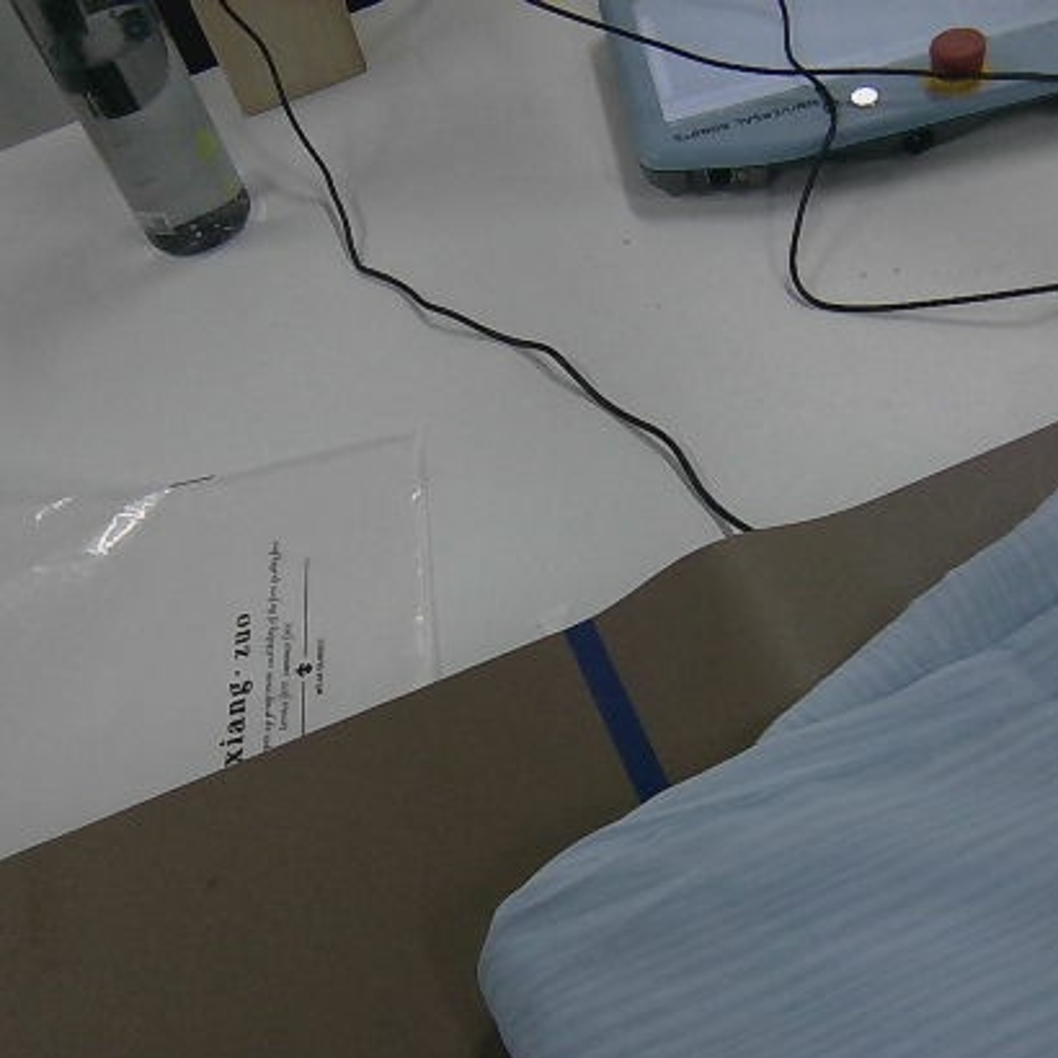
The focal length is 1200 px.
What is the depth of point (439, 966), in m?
0.335
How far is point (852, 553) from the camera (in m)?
0.386
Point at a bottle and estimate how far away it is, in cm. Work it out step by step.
Location: (109, 58)
Opposite edges: (92, 135), (189, 81)
Apparent span = sqrt((189 - 92)^2 + (135 - 81)^2) = 111 px
Real span: about 6.3 cm
Depth = focal length * real span / apparent span = 1200 * 6.3 / 111 = 68.1 cm
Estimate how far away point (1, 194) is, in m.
0.843
